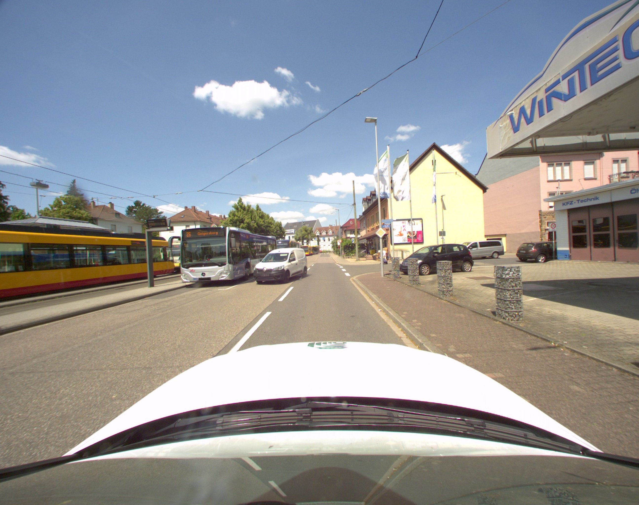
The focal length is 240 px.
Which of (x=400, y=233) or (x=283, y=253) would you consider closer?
(x=283, y=253)

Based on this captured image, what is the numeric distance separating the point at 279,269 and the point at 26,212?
4042 centimetres

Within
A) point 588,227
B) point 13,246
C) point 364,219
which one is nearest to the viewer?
point 13,246

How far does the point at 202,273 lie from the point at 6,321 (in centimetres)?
595

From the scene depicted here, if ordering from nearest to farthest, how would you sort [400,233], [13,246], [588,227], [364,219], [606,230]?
[13,246]
[606,230]
[588,227]
[400,233]
[364,219]

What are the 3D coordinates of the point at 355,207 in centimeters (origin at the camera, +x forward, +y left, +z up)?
(3035, -405, 544)

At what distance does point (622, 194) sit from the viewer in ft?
39.4

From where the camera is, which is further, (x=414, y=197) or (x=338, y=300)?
(x=414, y=197)

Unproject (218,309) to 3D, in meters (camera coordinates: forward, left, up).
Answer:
(6.62, 2.92, -1.59)

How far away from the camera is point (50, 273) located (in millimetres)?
11420

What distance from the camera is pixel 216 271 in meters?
11.6

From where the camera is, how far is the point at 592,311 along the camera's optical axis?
458 centimetres

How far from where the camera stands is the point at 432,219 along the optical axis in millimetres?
27595

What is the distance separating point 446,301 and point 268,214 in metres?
75.6

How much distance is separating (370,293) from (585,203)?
1505 cm

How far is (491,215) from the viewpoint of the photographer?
118ft

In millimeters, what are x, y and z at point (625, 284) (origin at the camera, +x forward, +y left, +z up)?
(6765, -8524, -934)

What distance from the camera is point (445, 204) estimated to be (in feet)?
90.7

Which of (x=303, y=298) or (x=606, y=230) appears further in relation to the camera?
(x=606, y=230)

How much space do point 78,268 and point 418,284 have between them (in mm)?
17067

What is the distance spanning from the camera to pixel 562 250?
1543 centimetres

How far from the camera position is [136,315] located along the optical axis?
6279mm

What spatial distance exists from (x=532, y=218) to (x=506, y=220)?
4.03m
